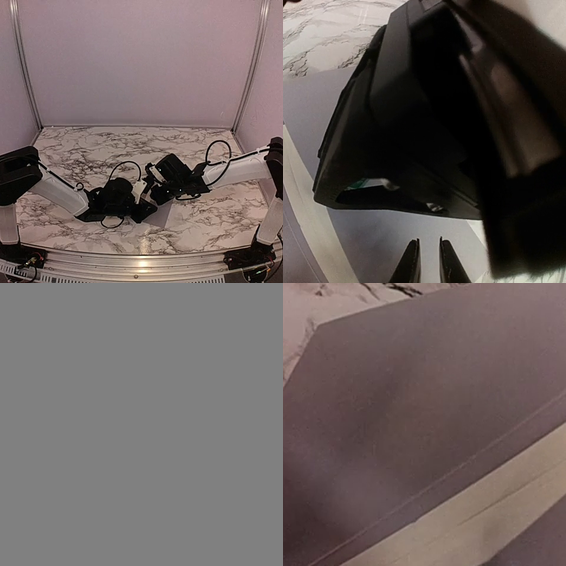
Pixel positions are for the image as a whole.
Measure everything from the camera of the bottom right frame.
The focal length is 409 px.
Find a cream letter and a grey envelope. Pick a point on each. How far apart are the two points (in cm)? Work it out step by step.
Cream letter: at (481, 515), depth ≈ 12.0 cm
Grey envelope: at (457, 391), depth ≈ 12.7 cm
Difference in the image plane ≈ 3.8 cm
Depth difference = 12.7 − 12.0 = 0.7 cm
Distance = √(difference in the image plane² + depth difference²) = √(3.8² + 0.7²) = 3.9 cm
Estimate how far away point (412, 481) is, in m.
0.124
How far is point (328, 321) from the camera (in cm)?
13.7
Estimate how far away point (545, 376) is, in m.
0.124
